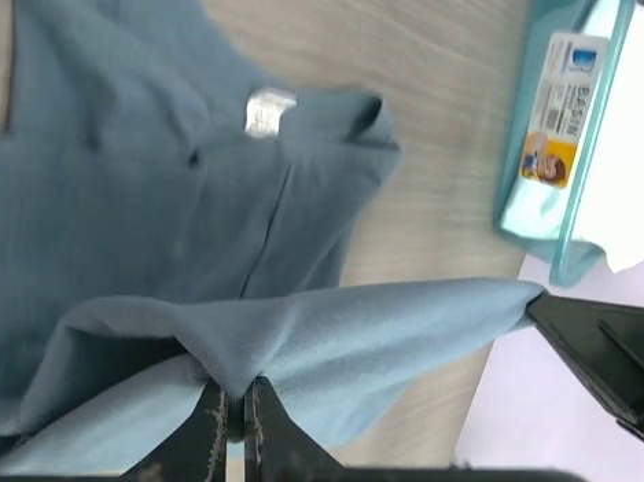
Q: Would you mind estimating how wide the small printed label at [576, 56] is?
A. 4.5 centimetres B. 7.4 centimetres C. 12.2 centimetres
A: A.
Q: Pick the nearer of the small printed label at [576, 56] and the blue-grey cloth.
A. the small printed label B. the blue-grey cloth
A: B.
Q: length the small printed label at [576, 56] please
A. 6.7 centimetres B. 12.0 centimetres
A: B.
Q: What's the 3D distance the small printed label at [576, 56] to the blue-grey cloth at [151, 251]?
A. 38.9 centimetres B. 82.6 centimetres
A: A.
